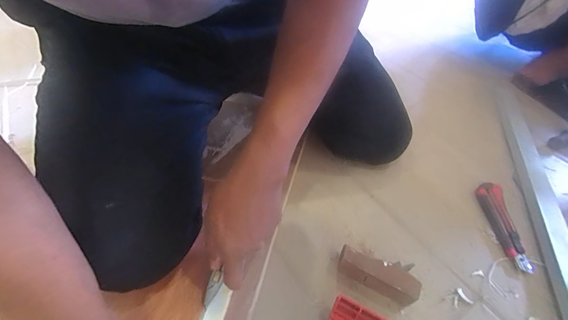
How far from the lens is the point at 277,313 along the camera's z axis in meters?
0.37

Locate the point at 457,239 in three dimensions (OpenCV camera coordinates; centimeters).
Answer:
(28.3, 13.0, 44.1)

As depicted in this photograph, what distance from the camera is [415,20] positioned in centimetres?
134.8

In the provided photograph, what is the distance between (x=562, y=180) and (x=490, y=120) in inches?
6.79

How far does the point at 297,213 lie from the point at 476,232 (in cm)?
29.9

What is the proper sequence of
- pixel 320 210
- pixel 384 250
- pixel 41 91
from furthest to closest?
1. pixel 320 210
2. pixel 384 250
3. pixel 41 91

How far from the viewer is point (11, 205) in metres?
0.19

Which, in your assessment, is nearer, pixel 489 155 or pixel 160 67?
pixel 160 67

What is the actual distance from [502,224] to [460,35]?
938mm

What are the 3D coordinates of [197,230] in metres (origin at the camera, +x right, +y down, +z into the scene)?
(-0.114, 0.092, 0.355)

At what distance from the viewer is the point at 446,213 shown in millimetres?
477

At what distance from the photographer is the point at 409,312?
0.37m

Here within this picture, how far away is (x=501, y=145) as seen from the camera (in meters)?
0.56

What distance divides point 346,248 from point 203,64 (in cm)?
31.3

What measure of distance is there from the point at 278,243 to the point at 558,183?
560 mm

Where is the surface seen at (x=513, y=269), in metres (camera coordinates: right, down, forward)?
(0.344, 0.164, 0.405)

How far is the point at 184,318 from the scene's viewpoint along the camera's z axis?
32.4 centimetres

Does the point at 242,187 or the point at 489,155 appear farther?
the point at 489,155

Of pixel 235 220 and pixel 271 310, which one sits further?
pixel 271 310

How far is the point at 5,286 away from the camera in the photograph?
191 mm

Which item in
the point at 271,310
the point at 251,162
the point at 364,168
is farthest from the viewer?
the point at 364,168

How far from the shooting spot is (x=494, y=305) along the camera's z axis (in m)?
0.38

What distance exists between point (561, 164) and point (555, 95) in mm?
247
